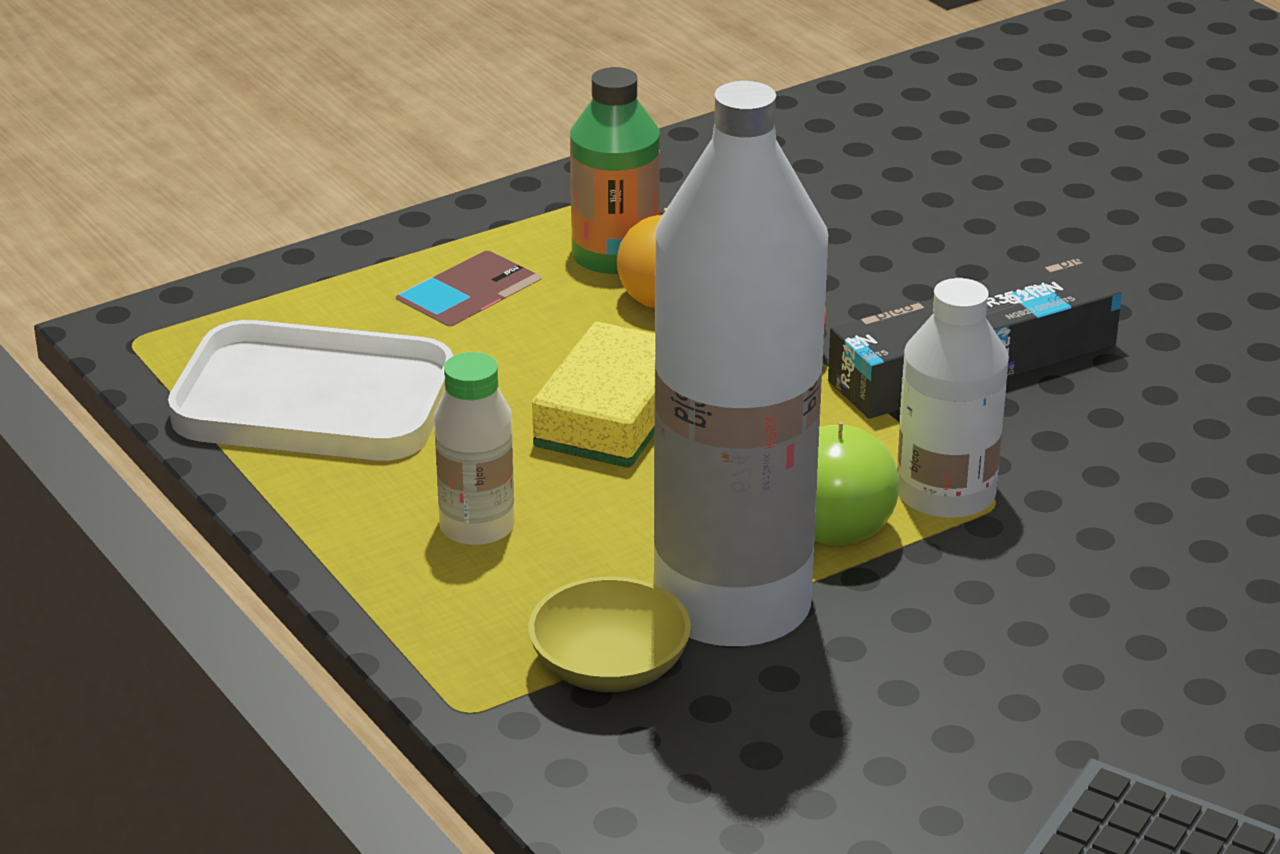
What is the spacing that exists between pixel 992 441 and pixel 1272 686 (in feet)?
0.71

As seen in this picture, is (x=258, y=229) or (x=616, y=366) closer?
(x=616, y=366)

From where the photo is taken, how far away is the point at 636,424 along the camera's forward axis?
159.4 cm

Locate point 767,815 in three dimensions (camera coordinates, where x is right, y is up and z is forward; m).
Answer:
(0.064, -0.195, 1.349)

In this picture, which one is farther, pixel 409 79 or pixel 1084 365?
pixel 409 79

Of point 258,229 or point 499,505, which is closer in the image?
point 499,505

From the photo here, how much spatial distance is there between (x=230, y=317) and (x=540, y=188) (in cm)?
26.3

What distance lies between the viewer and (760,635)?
4.790 ft

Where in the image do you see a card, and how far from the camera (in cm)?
[468, 288], 177.5 cm

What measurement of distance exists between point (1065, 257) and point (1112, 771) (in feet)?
1.78

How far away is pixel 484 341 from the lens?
1721 millimetres

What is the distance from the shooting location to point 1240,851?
1.30 m

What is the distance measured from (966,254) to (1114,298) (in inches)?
5.86

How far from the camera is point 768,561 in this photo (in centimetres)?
143.4

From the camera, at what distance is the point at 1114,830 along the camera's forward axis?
4.315ft

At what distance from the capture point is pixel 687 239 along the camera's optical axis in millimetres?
1341

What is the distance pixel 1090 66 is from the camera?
2054 mm

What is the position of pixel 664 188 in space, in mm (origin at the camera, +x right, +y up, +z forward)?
(17, 168, 1893)
